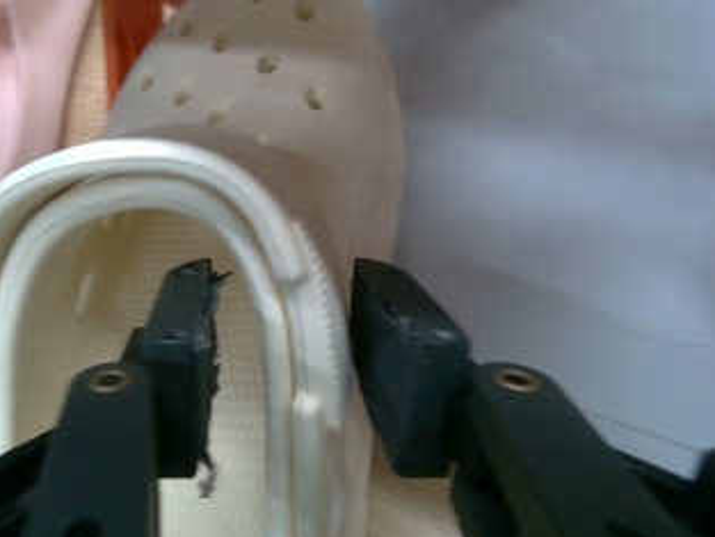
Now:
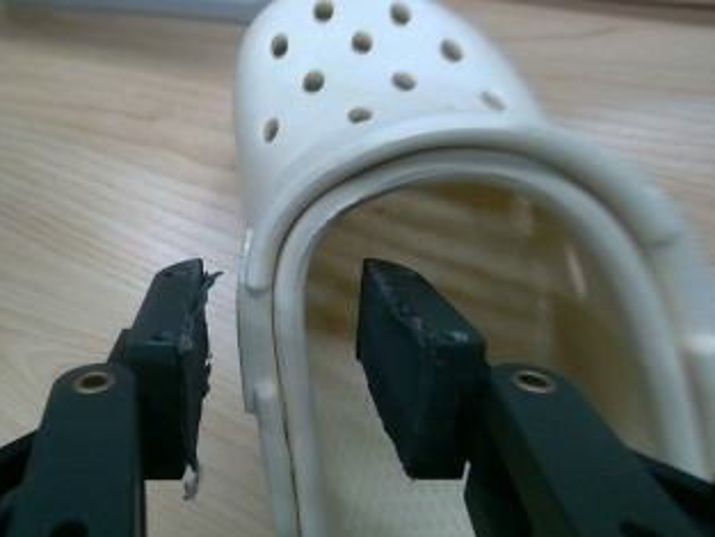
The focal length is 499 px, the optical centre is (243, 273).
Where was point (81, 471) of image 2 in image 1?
on the gripper
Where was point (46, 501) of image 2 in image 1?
on the gripper
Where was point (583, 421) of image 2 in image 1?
on the gripper
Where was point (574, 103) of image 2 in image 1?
out of view
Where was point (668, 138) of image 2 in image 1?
out of view
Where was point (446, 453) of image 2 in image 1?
on the gripper
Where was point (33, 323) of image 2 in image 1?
out of view
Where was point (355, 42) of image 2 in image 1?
out of view
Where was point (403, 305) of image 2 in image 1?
on the gripper
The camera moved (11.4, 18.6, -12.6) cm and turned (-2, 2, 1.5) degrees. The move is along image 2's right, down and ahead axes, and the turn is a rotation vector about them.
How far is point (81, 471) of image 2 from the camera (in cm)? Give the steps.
Match in image 1: it moves with the camera, so can't triangulate
Depth ≈ 5.5 cm
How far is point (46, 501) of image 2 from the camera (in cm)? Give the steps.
Match in image 1: it moves with the camera, so can't triangulate
Depth ≈ 5.1 cm
